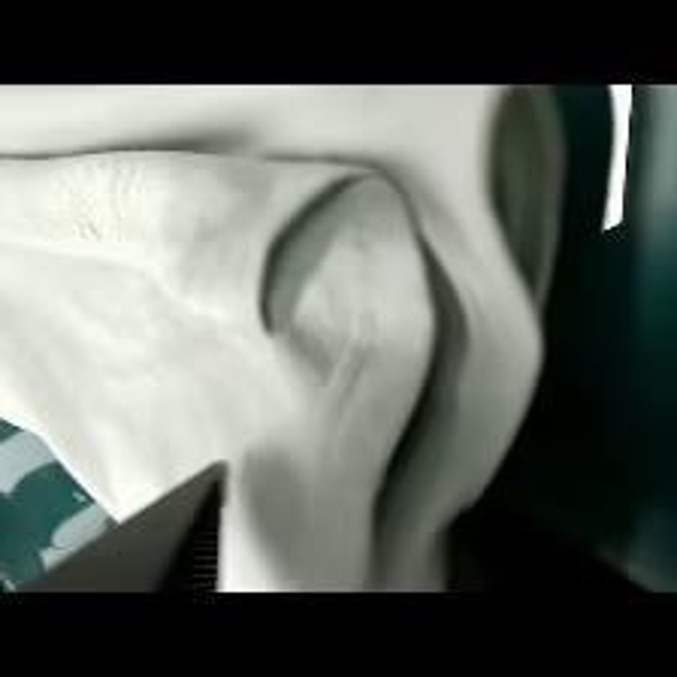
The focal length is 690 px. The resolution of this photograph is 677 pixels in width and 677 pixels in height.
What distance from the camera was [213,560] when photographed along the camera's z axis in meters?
0.147

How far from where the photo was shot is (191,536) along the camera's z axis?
0.433 feet

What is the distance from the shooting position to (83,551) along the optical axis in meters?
0.115

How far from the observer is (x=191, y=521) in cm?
13.2

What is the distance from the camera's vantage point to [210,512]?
0.144 meters

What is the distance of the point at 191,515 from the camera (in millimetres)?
134

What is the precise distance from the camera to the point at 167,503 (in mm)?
139

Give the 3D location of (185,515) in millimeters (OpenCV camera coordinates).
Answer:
(-21, 27, 133)

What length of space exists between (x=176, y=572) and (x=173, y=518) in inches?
0.43

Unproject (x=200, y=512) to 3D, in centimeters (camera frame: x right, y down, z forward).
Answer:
(-1.8, 2.7, 13.8)

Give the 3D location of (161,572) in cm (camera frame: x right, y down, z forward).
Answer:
(-2.2, 3.3, 11.7)

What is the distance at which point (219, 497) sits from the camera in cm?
15.1

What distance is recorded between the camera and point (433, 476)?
0.499ft
